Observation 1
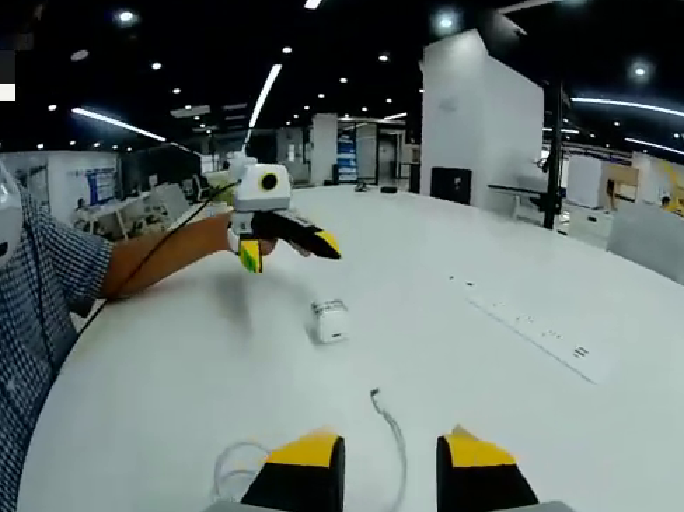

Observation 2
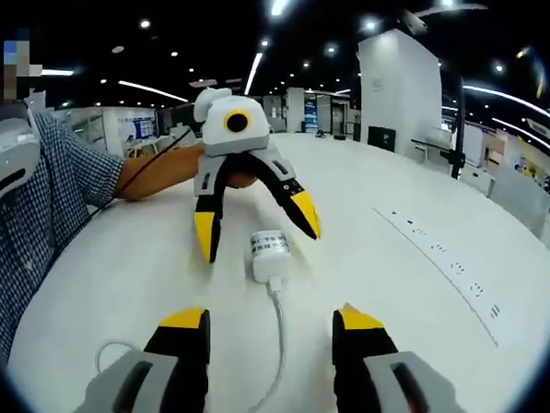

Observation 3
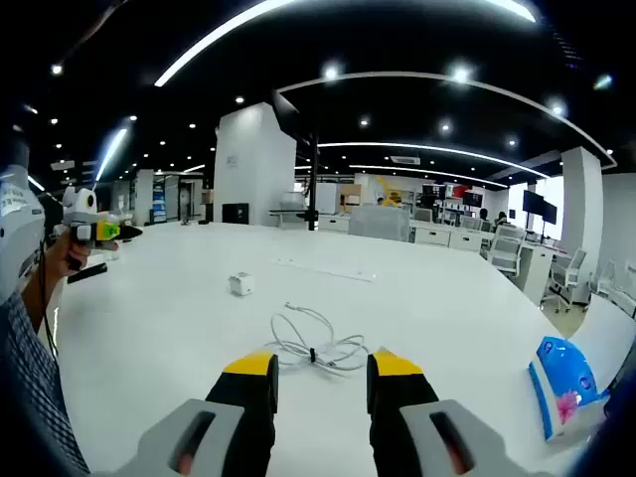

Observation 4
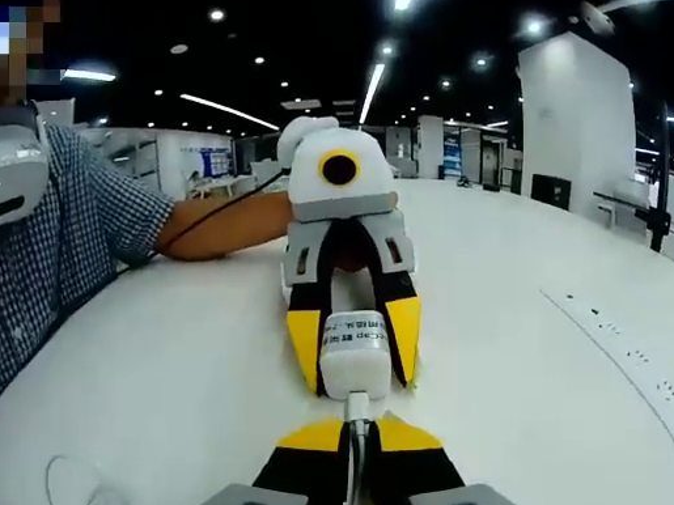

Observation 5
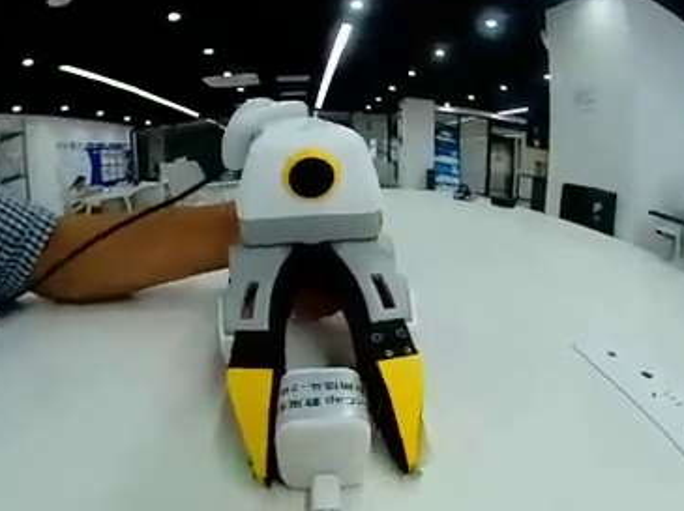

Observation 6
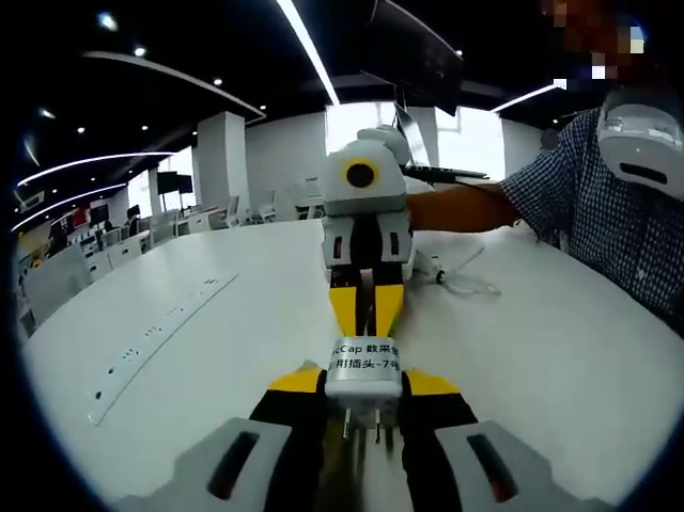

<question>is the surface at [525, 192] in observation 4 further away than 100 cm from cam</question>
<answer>Yes.</answer>
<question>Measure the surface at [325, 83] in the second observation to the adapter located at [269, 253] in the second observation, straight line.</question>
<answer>699.6 cm.</answer>
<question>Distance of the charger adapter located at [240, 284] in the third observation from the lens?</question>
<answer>35.7 cm.</answer>
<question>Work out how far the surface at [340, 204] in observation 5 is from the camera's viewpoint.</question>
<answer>21.0 cm.</answer>
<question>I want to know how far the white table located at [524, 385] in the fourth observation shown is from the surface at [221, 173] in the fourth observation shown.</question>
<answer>763.8 cm.</answer>
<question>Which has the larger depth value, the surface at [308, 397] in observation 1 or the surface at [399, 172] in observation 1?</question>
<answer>The surface at [399, 172] in observation 1.</answer>
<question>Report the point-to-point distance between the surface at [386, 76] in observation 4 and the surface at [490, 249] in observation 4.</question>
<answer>519.5 cm.</answer>
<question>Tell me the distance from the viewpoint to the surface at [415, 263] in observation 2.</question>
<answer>18.2 cm.</answer>
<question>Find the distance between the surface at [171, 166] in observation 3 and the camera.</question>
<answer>500.3 cm.</answer>
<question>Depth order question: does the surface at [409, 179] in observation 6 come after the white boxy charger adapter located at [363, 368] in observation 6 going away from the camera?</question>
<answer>Yes.</answer>
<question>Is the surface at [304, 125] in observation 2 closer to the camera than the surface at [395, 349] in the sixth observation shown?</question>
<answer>No.</answer>
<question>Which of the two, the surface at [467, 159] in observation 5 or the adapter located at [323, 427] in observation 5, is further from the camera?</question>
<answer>The surface at [467, 159] in observation 5.</answer>
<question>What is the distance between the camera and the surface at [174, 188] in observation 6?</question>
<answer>283.3 cm.</answer>
